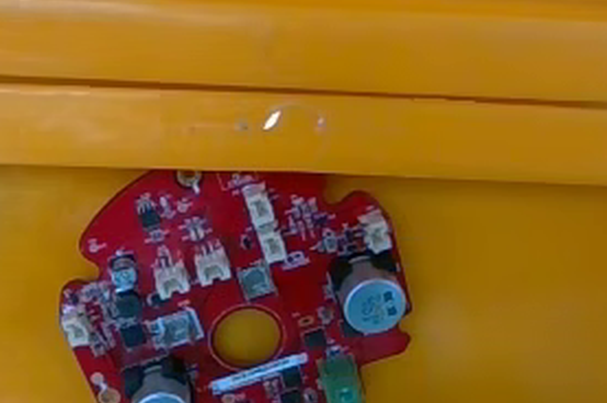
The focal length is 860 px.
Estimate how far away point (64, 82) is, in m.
0.159
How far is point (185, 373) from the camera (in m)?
0.238
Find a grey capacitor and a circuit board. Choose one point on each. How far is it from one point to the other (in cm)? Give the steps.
Grey capacitor: at (369, 298), depth: about 21.8 cm
Circuit board: at (167, 266), depth: about 22.5 cm
Gap across the image: about 5.2 cm
Depth gap = 22.5 - 21.8 = 0.7 cm
Total distance = sqrt(gap across the image^2 + depth gap^2) = sqrt(5.2^2 + 0.7^2) = 5.2 cm
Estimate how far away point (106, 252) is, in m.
0.223
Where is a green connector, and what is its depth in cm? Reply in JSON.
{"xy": [340, 382], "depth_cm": 23.6}
